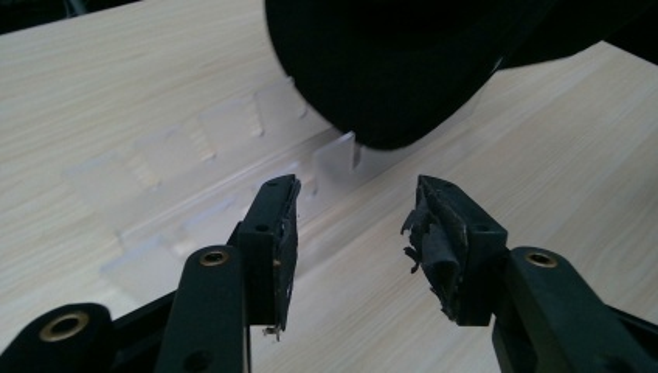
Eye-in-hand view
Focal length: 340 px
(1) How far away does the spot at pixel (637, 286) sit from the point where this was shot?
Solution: 0.225 m
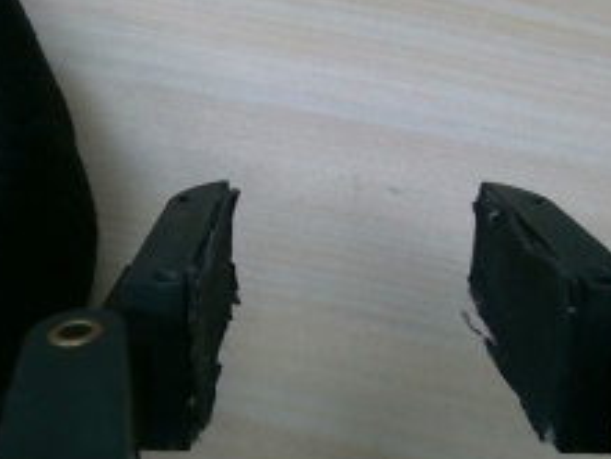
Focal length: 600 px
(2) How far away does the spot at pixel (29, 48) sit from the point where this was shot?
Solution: 0.127 m
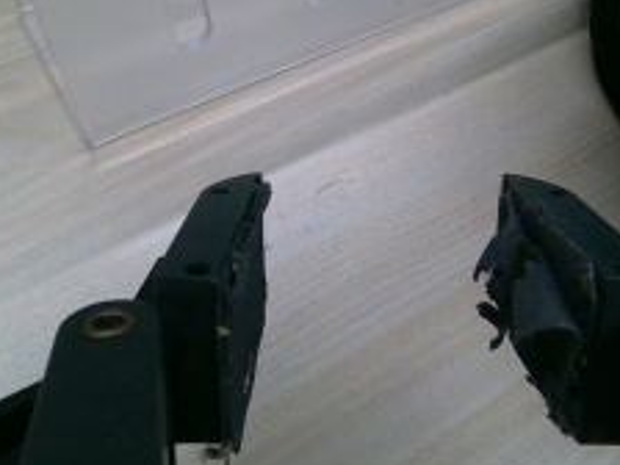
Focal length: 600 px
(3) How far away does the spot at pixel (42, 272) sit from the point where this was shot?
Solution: 0.164 m
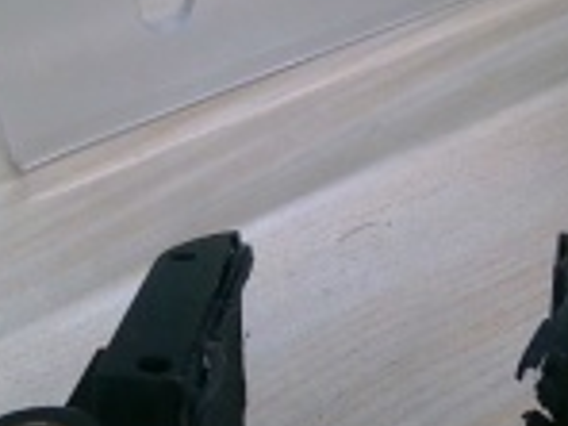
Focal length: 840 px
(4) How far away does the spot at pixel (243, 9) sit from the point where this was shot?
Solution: 0.175 m
